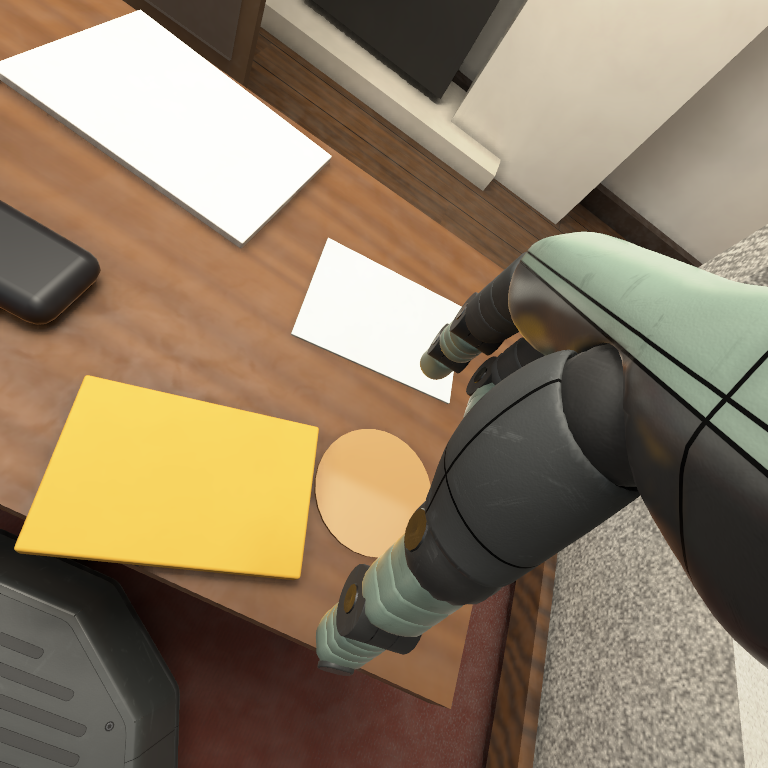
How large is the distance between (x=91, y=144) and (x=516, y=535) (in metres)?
0.644

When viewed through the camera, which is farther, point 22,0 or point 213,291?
point 22,0

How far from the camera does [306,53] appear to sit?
153.7 centimetres

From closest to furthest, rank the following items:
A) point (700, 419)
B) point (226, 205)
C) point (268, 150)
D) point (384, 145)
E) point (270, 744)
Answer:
point (700, 419), point (226, 205), point (268, 150), point (270, 744), point (384, 145)

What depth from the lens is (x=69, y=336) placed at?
436 millimetres

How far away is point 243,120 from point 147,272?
0.289 meters

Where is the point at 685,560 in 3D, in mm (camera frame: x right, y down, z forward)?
(46, 27, 71)

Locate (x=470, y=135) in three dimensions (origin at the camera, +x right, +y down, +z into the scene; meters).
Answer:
(0.313, -0.900, 1.682)

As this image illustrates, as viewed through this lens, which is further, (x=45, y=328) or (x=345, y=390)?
(x=345, y=390)

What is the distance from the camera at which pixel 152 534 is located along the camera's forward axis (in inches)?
15.09

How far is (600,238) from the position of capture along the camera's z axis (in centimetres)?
12.3

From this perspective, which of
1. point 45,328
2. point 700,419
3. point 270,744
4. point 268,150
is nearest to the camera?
point 700,419

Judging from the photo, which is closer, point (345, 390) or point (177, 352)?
point (177, 352)

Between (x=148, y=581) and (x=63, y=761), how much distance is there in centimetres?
30.3

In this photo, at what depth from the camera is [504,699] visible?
2.813 ft

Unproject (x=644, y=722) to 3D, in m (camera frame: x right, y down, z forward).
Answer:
(0.369, 0.479, 0.657)

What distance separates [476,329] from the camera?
7.32 inches

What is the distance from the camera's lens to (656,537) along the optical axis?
2.608 ft

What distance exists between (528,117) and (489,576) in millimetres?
1810

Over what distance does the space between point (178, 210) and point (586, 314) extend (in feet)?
1.853

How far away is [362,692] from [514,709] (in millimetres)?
273

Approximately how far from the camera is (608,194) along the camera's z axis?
195.4 centimetres

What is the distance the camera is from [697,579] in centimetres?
6.9
